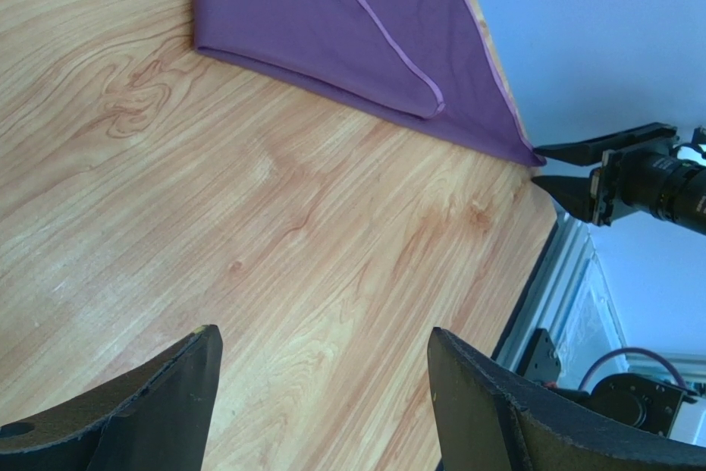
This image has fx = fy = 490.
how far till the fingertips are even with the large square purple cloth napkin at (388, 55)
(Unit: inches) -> 12.2 in.
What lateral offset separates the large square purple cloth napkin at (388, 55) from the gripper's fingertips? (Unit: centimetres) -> 4.8 cm right.
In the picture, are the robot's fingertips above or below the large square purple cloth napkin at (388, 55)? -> Below.
